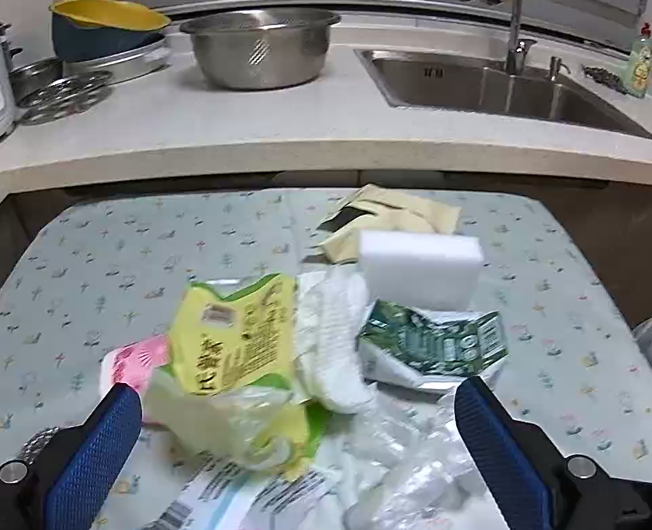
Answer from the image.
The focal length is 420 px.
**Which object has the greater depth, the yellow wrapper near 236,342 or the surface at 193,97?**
surface at 193,97

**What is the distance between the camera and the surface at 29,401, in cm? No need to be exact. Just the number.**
28

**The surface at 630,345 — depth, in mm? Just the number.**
324

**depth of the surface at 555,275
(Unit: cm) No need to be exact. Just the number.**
40

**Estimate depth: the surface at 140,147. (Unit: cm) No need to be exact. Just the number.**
47

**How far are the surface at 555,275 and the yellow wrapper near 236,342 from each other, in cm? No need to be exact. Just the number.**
34

